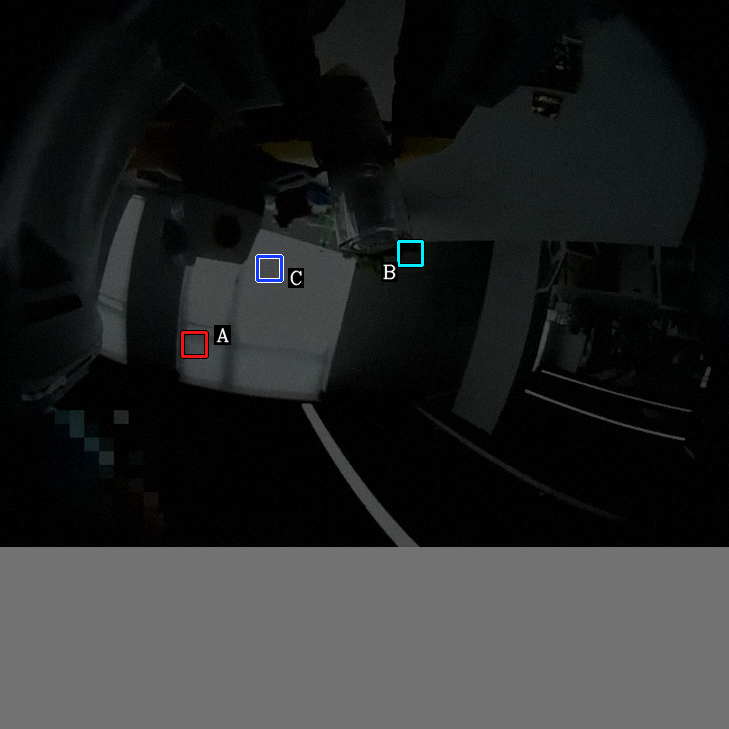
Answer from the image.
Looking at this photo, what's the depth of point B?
~10.0 ft
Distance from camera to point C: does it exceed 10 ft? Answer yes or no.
no
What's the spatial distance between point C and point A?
~3.9 ft
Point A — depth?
~6.6 ft
